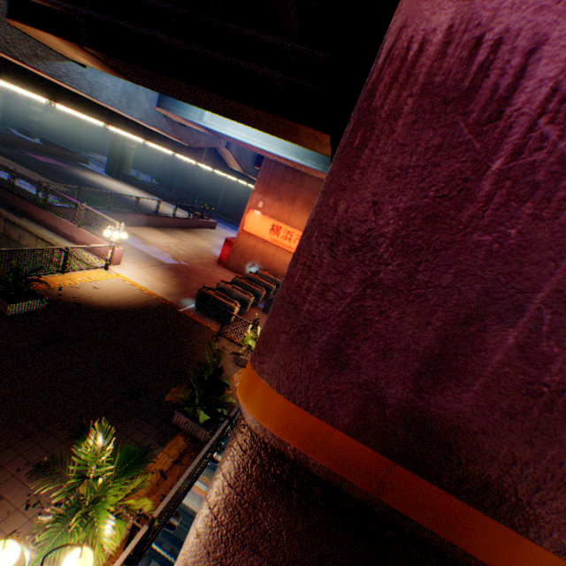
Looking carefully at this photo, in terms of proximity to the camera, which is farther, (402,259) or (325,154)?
(325,154)

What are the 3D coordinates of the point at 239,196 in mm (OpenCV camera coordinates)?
(-7473, -14720, 48312)

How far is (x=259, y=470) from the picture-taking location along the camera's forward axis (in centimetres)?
232

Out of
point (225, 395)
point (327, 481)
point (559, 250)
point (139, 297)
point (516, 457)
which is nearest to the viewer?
point (559, 250)

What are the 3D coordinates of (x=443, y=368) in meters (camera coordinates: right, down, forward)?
(0.98, 0.52, 1.72)

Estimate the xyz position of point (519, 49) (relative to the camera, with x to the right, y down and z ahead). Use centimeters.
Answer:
(116, -114, 138)

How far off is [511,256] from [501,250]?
55mm

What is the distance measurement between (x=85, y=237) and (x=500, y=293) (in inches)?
678

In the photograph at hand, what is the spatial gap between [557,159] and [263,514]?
10.2 ft

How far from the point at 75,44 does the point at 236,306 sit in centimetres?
959

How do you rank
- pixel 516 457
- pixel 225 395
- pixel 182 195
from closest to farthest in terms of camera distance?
1. pixel 516 457
2. pixel 225 395
3. pixel 182 195

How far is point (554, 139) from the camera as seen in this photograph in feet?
4.60

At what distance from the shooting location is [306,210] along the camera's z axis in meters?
18.9

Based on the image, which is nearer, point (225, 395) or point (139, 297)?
point (225, 395)

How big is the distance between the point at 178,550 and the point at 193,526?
11.8 meters

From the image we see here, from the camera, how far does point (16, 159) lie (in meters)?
26.8

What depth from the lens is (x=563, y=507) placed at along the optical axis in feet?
5.44

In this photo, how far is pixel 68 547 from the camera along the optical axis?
142 inches

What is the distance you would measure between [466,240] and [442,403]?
1005 millimetres

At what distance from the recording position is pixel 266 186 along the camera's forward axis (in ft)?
63.7

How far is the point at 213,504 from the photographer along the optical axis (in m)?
2.60

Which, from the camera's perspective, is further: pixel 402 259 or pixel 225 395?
pixel 225 395

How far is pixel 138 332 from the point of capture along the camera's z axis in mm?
10117
